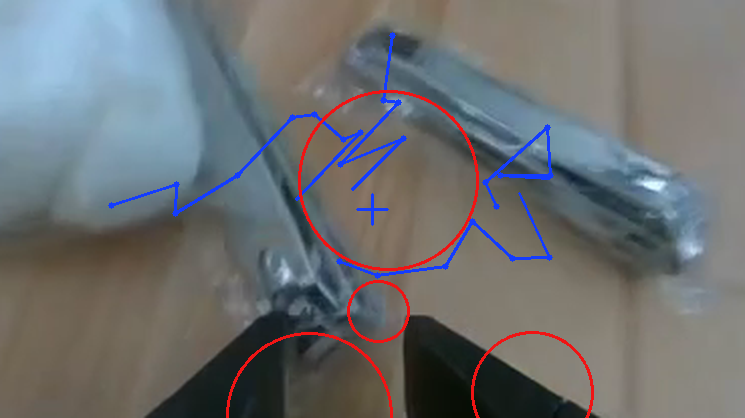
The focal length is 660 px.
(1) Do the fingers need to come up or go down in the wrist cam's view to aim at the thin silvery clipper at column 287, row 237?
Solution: up
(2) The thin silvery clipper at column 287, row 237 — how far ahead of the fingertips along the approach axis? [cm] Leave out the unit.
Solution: 1.7
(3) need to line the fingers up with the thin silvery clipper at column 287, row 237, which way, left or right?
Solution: left
